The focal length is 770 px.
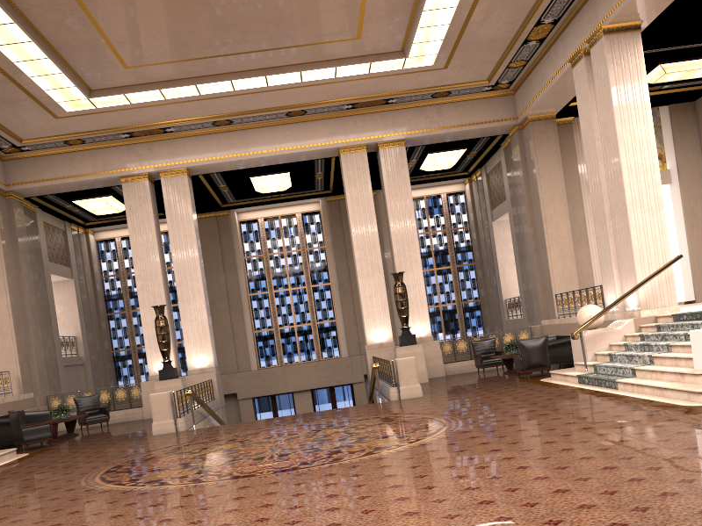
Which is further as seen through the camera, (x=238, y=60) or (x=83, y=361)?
(x=83, y=361)

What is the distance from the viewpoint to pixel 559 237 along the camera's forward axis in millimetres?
20146

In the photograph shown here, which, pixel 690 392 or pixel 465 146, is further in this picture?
pixel 465 146

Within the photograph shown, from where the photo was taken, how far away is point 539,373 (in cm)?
1666

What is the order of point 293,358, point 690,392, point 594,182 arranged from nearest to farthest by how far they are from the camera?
point 690,392 < point 594,182 < point 293,358

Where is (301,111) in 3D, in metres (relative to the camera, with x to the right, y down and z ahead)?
(-1.25, -3.83, 20.18)

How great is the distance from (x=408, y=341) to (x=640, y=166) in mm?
6994

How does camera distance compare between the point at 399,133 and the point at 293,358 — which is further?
the point at 293,358

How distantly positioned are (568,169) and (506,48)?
176 inches

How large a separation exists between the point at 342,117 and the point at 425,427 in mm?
12094

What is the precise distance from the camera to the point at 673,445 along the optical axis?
6.71 m

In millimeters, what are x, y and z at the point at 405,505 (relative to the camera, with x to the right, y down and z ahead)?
(421, 1868, 5822)

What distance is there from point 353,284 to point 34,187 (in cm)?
1112

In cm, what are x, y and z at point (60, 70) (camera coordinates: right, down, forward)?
(-568, -373, 1560)

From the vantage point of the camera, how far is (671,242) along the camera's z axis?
2137cm

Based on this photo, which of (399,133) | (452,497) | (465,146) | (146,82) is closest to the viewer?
(452,497)

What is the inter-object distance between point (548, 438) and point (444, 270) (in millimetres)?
20190

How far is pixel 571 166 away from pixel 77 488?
52.5 feet

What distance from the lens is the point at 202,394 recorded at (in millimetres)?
18028

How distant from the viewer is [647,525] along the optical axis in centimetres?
443

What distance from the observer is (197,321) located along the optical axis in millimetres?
20263

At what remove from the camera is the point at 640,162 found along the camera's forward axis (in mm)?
14499

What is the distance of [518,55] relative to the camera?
60.4ft
